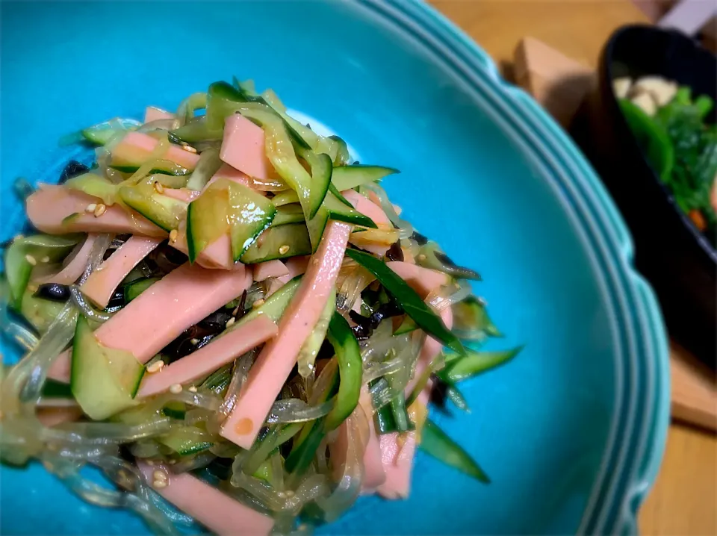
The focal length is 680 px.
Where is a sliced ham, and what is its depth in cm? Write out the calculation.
Position in the image: (287, 340)
Opposite edges: (234, 443), (346, 225)
Span in pixels = sqrt((346 - 234)**2 + (443 - 225)**2) = 245 px
Real span ~ 5.8 cm
Distance from the camera = focal length * real span / span in pixels = 680 * 5.8 / 245 = 16.1 cm
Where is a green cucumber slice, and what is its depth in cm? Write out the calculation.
Position in the image: (102, 375)
Opposite edges: (77, 319), (119, 410)
Span in pixels = sqrt((119 - 77)**2 + (410 - 319)**2) = 100 px
Real span ~ 2.3 cm
Distance from the camera = focal length * real span / span in pixels = 680 * 2.3 / 100 = 15.6 cm
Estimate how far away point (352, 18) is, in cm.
23.6
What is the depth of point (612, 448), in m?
0.217
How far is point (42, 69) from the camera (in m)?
0.205
